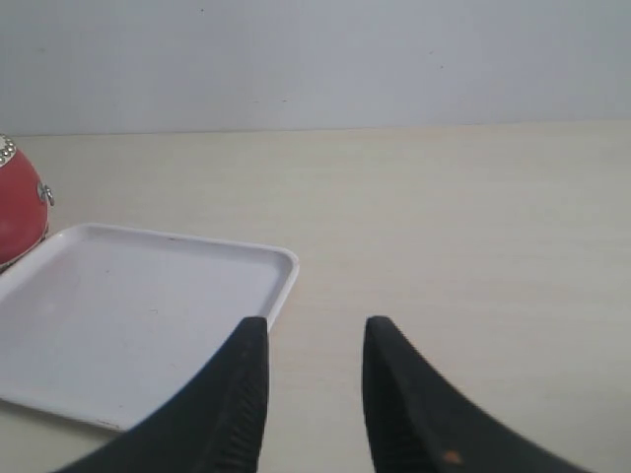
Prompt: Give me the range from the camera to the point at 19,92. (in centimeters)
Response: About 71.5 centimeters.

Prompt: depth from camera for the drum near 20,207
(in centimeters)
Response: 46.4 centimeters from the camera.

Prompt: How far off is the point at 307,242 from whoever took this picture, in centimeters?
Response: 46.4 centimeters or so.

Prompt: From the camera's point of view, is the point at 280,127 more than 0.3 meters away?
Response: yep

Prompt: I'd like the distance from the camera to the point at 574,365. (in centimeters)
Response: Looks like 32.7 centimeters.

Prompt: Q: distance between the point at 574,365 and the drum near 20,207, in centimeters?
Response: That's roughly 48.4 centimeters.

